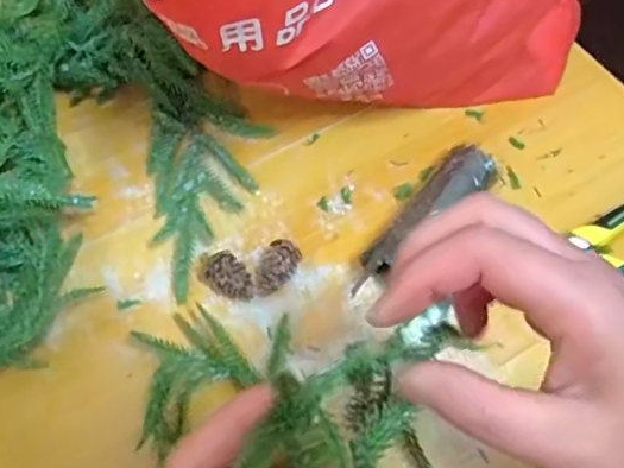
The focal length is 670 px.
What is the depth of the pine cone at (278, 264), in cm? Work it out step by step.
Edge pixels: (288, 240), (260, 296)
Physical size ≈ 3.9 cm
Size in pixels = √((288 - 260)² + (296 - 240)²) = 63 px
Distance from the camera = focal length · physical size / size in pixels = 670 · 3.9 / 63 = 41.5 cm
